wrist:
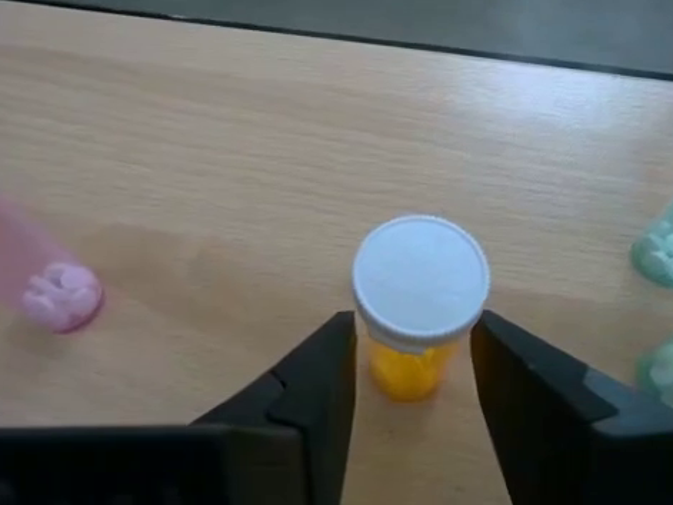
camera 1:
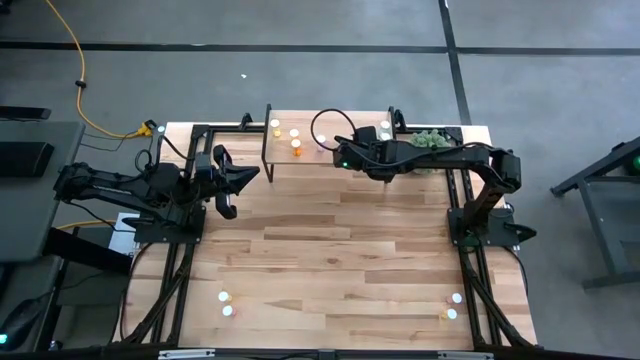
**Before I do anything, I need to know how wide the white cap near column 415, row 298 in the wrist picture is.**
The physical width of the white cap near column 415, row 298 in the wrist picture comes out to 25 millimetres.

